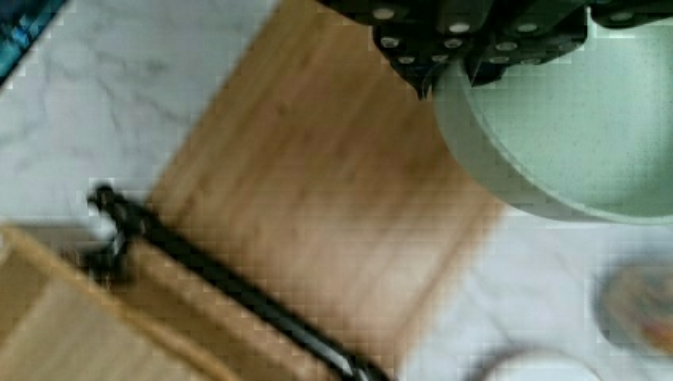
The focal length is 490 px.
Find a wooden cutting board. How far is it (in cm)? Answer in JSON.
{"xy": [315, 186], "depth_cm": 46.2}
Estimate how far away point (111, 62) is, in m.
0.50
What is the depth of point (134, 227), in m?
0.39
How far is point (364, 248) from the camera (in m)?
0.46
